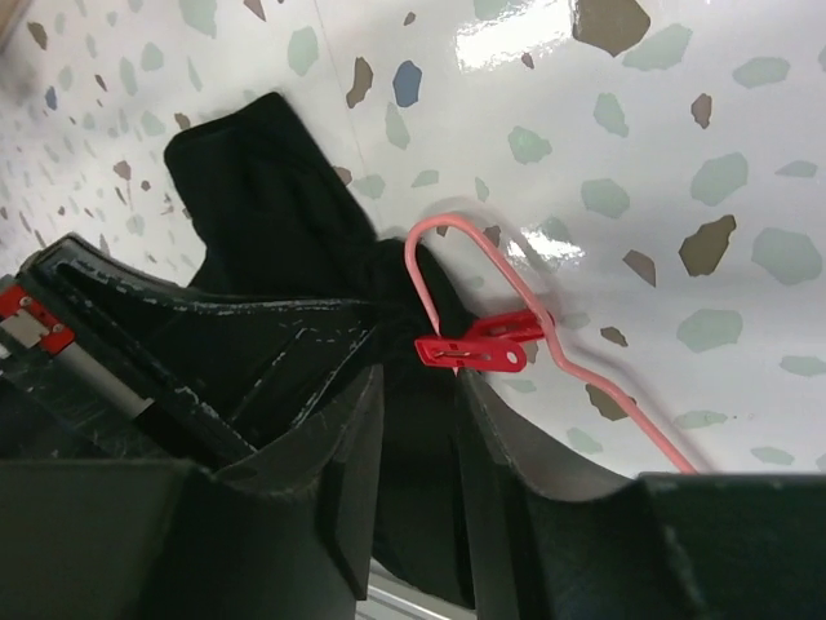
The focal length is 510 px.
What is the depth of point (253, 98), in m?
0.226
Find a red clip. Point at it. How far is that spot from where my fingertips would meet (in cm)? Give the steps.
Where the fingertips would meet: pixel (418, 379), depth ~ 14.9 cm
Red clip: pixel (488, 348), depth ~ 18.8 cm
Forward = object depth - fingertip depth = 18.8 - 14.9 = 3.9 cm
Right of the fingertips ~ 2.5 cm
Down from the fingertips ~ -0.7 cm
Distance = sqrt(forward**2 + right**2 + down**2) = sqrt(3.9**2 + 2.5**2 + (-0.7)**2) = 4.7 cm
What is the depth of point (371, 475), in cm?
10.7
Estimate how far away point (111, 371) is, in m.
0.149
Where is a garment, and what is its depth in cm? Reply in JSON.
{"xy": [285, 233], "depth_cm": 22.3}
